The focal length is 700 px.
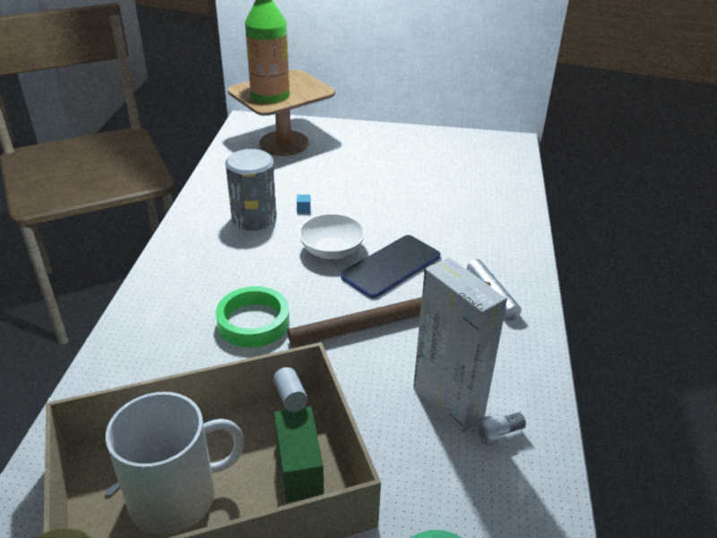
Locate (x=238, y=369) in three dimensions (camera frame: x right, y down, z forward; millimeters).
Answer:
(-135, 113, 788)

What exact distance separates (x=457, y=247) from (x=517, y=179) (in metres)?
0.25

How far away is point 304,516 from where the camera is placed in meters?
0.65

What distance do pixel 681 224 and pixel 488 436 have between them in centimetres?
224.8

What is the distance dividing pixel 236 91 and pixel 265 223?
0.30 metres

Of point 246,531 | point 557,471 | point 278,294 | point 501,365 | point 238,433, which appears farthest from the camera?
point 278,294

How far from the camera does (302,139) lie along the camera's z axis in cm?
134.8

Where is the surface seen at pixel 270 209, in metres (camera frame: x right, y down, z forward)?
(-0.139, -0.094, 1.106)

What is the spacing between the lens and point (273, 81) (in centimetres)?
120.8

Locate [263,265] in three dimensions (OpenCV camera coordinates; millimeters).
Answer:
(-141, -5, 1045)

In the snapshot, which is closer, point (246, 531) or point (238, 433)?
point (246, 531)

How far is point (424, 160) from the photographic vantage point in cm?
130.9

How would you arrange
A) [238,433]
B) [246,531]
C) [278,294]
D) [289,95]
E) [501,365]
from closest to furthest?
[246,531] → [238,433] → [501,365] → [278,294] → [289,95]

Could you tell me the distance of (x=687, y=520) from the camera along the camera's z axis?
168.7 centimetres

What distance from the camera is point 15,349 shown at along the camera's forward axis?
210.4cm

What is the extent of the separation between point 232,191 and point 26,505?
0.53 metres

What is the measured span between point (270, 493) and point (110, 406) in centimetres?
19.7

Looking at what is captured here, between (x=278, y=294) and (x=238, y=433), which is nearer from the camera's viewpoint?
(x=238, y=433)

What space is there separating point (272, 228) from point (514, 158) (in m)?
0.50

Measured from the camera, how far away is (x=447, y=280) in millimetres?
729

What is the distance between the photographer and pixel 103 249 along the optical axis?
2.51 meters

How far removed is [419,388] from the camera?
2.771 feet

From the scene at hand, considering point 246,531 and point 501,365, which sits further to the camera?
point 501,365
